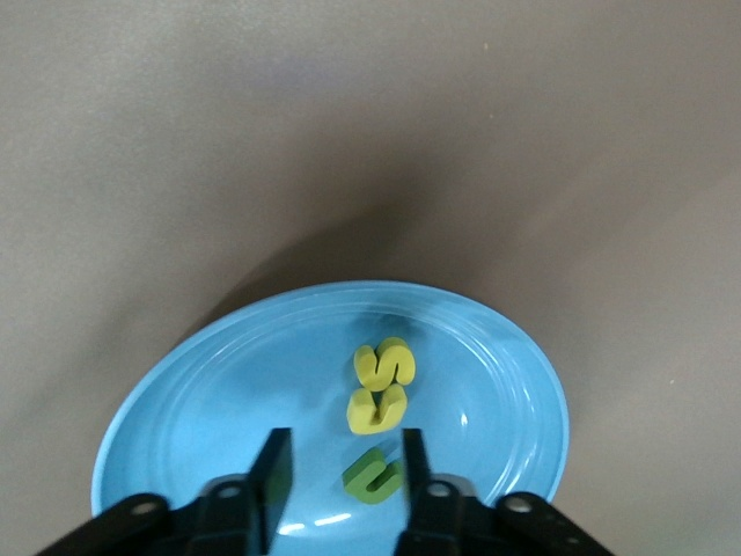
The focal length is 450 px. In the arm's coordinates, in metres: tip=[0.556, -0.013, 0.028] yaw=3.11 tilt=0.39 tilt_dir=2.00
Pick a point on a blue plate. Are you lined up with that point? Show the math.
Blue plate: at (219, 394)
Where the gripper would land: (336, 399)
Gap right in the picture ~ -0.046 m
Gap up in the picture ~ 0.012 m
Picture right, in the arm's axes = (cos(yaw), sin(yaw)) = (cos(3.11), sin(3.11)) = (-1.000, 0.032)
Picture up, in the arm's axes = (-sin(yaw), cos(yaw)) = (-0.032, -1.000)
Move = gap right * picture right + gap up * picture up = -0.046 * (-1.000, 0.032) + 0.012 * (-0.032, -1.000) = (0.046, -0.013) m
Target = tip + move = (0.556, -0.013) + (0.046, -0.013) = (0.602, -0.026) m
Distance to move = sqrt(0.046**2 + (-0.013)**2) = 0.048 m
Lined up (within 0.02 m)? 0.048 >= 0.02, so no
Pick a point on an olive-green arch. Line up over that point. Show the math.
Olive-green arch: at (375, 475)
Where the gripper would land: (336, 399)
Gap right in the picture ~ 0.015 m
Gap up in the picture ~ -0.042 m
Picture right, in the arm's axes = (cos(yaw), sin(yaw)) = (cos(3.11), sin(3.11)) = (-1.000, 0.032)
Picture up, in the arm's axes = (-sin(yaw), cos(yaw)) = (-0.032, -1.000)
Move = gap right * picture right + gap up * picture up = 0.015 * (-1.000, 0.032) + (-0.042) * (-0.032, -1.000) = (-0.014, 0.042) m
Target = tip + move = (0.556, -0.013) + (-0.014, 0.042) = (0.542, 0.029) m
Distance to move = sqrt((-0.014)**2 + 0.042**2) = 0.044 m
Lined up before the move (within 0.02 m)? 0.044 >= 0.02, so no
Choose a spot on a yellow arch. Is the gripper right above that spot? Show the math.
Yellow arch: at (381, 410)
Where the gripper would land: (336, 399)
Gap right in the picture ~ 0.018 m
Gap up in the picture ~ -0.001 m
Picture right, in the arm's axes = (cos(yaw), sin(yaw)) = (cos(3.11), sin(3.11)) = (-1.000, 0.032)
Picture up, in the arm's axes = (-sin(yaw), cos(yaw)) = (-0.032, -1.000)
Move = gap right * picture right + gap up * picture up = 0.018 * (-1.000, 0.032) + (-0.001) * (-0.032, -1.000) = (-0.018, 0.002) m
Target = tip + move = (0.556, -0.013) + (-0.018, 0.002) = (0.538, -0.011) m
Distance to move = sqrt((-0.018)**2 + 0.002**2) = 0.018 m
Lined up (within 0.02 m)? 0.018 < 0.02, so yes
